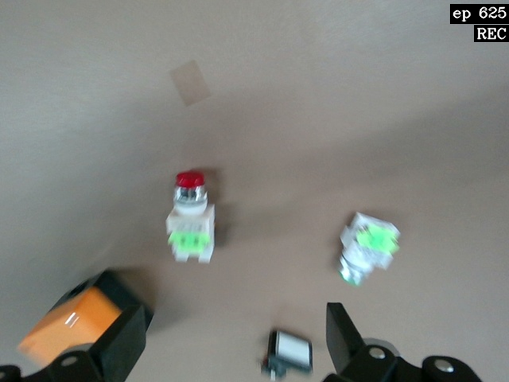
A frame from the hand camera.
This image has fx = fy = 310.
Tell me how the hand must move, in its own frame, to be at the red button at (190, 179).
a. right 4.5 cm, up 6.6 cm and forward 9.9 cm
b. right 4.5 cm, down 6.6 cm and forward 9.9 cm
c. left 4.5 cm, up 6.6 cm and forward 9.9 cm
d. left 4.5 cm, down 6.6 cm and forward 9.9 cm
c. left 4.5 cm, up 6.6 cm and forward 9.9 cm
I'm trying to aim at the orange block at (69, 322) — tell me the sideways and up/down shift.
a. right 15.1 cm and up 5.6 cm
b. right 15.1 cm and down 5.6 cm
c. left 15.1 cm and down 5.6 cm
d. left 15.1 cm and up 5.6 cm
c. left 15.1 cm and down 5.6 cm
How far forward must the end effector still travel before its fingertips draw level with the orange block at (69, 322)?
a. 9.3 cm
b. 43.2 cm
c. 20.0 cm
a. 9.3 cm
